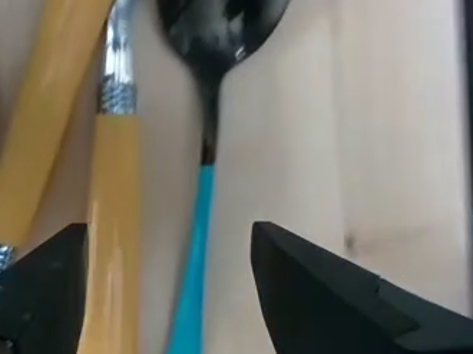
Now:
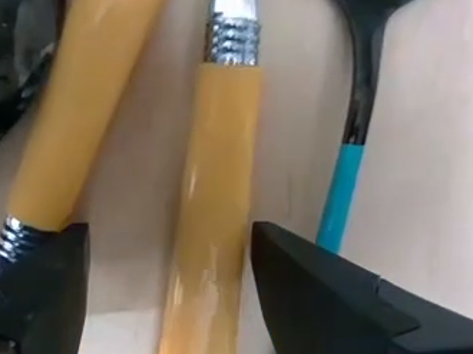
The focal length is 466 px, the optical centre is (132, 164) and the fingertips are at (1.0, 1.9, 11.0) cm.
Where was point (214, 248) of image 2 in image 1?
[118, 250]
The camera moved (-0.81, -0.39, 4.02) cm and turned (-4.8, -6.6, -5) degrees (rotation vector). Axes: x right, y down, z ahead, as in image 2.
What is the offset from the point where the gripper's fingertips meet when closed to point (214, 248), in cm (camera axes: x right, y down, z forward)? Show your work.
In image 1: (118, 250)
Lens distortion: small
With the camera's turn undone = (118, 250) rotated by (4.8, 6.6, 5) degrees = (166, 211)
Parallax in x = 166 - 214 = -48 px
Pixels from centre = 166 - 132 = 34 px
Depth = (focal length * move right - pixels from centre * move ahead) / parallax = (466 * (-0.81) - 34 * 4.02) / (-48) = (-377.46 - 136.68) / (-48) = -514.14 / (-48) = 10.7 cm
Right of the camera = (x - centre x) * depth / focal length = (214 - 132) * 10.7 / 466 = 1.9 cm
Down from the camera = (y - centre y) * depth / focal length = (248 - 164) * 10.7 / 466 = 1.9 cm
Offset = (right, down, depth) - fingertips = (1.9, 1.9, 10.7) - (1.0, 1.9, 11.0) = (0.9, 0.0, -0.3) cm
If I closed now, would that point be between the fingertips? yes
